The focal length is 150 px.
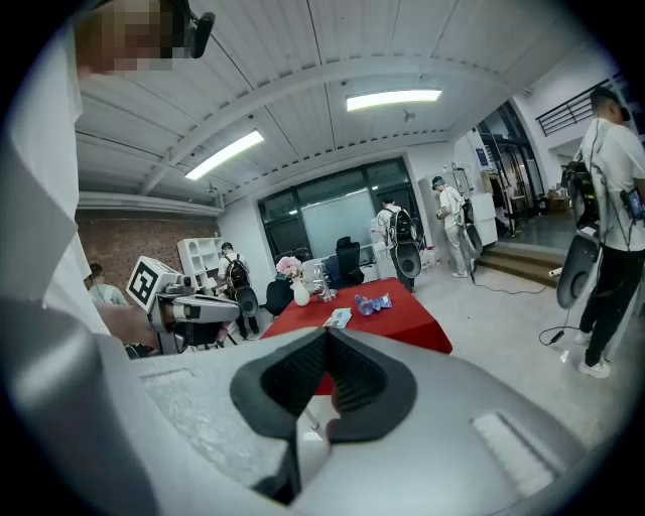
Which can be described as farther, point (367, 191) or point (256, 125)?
point (367, 191)

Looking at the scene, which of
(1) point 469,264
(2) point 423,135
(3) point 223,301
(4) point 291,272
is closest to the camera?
(3) point 223,301

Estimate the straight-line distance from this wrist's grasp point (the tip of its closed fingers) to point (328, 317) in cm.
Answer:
71.7

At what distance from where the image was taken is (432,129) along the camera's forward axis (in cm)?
234.4

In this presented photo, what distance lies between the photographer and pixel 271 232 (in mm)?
3624

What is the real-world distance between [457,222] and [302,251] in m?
3.042

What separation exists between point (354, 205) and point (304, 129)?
1.853 meters

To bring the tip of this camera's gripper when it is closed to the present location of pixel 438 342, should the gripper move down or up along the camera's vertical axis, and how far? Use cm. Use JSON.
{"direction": "down", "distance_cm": 29.8}

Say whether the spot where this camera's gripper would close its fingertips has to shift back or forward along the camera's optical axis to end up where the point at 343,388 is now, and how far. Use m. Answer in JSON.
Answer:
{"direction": "back", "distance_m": 0.024}

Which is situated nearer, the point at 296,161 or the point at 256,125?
the point at 256,125

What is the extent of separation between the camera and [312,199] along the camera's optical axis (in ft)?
11.262

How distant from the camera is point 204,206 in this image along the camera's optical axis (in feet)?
8.207

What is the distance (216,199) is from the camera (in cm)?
302.5

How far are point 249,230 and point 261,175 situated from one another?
1.230m

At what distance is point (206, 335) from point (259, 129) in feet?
7.957

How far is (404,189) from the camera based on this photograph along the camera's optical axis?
10.140 feet

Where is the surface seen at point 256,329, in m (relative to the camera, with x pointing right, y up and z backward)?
(-1.214, -1.263, -2.319)

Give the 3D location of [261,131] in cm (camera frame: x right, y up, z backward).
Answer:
(-91.4, 170.0, -167.7)

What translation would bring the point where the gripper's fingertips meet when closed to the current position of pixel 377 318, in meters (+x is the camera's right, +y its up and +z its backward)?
(0.225, -0.231, -0.525)

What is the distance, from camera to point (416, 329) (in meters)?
0.489

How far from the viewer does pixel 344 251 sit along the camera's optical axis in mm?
2572

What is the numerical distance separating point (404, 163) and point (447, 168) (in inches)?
38.17

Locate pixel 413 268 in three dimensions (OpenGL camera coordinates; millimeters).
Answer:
(1178, -190, -1944)

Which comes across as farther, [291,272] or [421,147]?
[421,147]

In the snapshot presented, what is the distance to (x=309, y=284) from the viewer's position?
3.025m

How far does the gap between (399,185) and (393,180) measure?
193mm

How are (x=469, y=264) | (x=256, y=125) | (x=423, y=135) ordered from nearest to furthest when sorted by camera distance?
(x=256, y=125)
(x=469, y=264)
(x=423, y=135)
